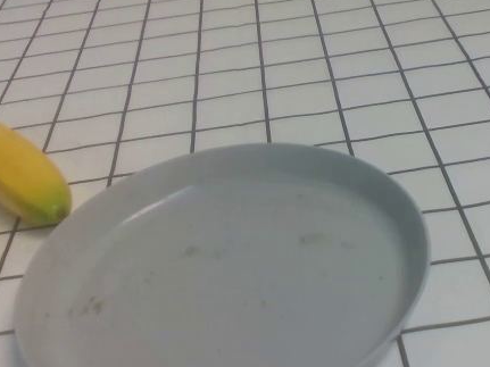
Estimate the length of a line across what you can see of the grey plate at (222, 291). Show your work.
True span ≈ 18.9 cm
Edges: (18, 342), (426, 241)
Apparent span = √((426 − 18)² + (342 − 241)²) = 420 px
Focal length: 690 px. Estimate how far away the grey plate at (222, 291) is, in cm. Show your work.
Distance = focal length × true span ÷ apparent span = 690 × 18.9 ÷ 420 = 31.0 cm
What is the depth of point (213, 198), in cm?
39.3
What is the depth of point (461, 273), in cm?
33.5
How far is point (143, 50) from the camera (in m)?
0.564
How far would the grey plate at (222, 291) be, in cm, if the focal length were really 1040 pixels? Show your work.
Distance = focal length × true span ÷ apparent span = 1040 × 18.9 ÷ 420 = 46.8 cm
